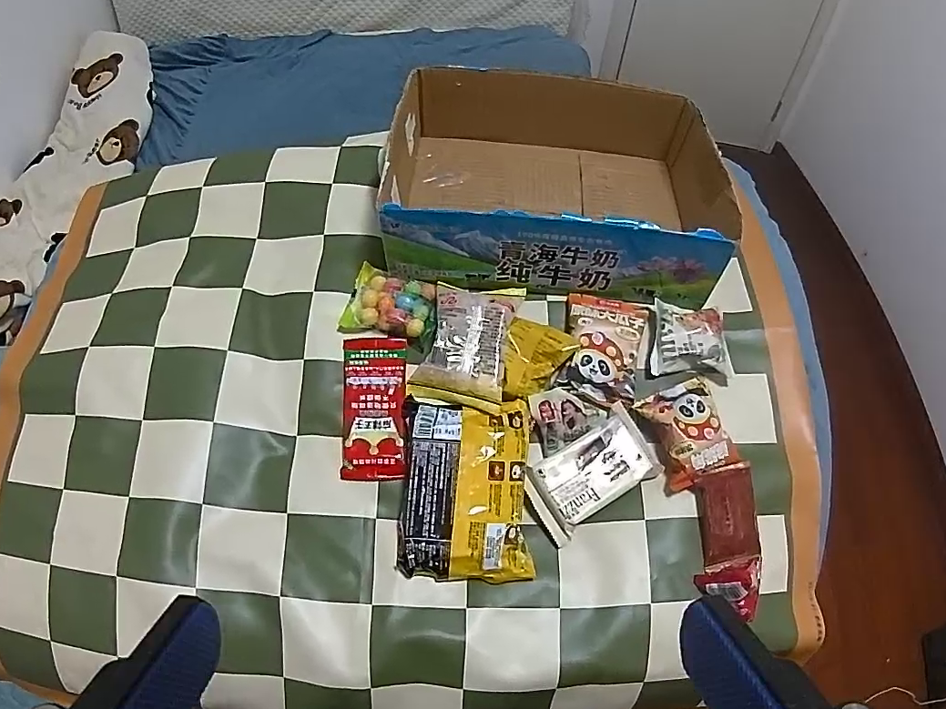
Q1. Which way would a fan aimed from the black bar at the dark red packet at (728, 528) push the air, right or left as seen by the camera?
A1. Right.

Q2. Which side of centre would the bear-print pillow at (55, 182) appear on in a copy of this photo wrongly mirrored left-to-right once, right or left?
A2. Right.

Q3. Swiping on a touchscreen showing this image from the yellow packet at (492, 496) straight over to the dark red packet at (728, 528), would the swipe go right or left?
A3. Right.

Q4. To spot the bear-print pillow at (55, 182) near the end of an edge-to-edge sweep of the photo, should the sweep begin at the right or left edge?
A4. Right.

